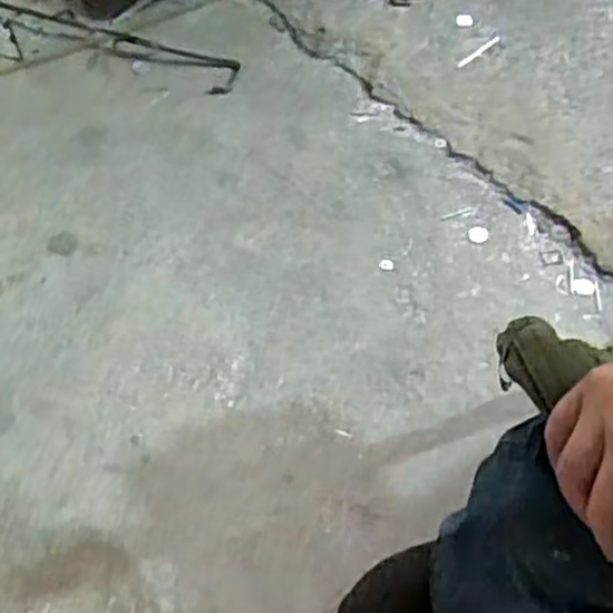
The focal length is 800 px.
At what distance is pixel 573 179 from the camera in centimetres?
127.9

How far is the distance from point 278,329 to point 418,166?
0.386m

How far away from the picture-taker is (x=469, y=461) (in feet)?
3.231

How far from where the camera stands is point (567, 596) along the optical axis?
1.651 feet

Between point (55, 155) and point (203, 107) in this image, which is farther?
point (203, 107)

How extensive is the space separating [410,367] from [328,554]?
0.920 ft

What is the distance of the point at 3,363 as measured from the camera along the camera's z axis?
107.8cm

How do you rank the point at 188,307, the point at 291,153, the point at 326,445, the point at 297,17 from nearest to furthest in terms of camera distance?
the point at 326,445 < the point at 188,307 < the point at 291,153 < the point at 297,17

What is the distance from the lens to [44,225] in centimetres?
120.7

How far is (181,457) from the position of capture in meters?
1.012

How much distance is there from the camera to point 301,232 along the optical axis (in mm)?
1224

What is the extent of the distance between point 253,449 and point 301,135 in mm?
557

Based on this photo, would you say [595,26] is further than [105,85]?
Yes

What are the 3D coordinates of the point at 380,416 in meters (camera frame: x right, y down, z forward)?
(0.095, 0.142, 1.046)

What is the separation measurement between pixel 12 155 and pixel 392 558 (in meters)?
0.787

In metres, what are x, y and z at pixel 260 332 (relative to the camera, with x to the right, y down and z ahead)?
(-0.065, 0.037, 1.122)

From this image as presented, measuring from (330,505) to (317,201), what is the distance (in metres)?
0.488

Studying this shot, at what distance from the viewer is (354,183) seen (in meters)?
1.273

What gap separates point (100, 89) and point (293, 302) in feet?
1.736

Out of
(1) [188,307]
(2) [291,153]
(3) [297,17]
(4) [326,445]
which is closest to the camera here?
(4) [326,445]

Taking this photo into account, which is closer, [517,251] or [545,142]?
[517,251]

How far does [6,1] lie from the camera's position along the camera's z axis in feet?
4.554

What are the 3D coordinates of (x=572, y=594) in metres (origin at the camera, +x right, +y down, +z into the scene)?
(0.160, 0.174, 0.497)
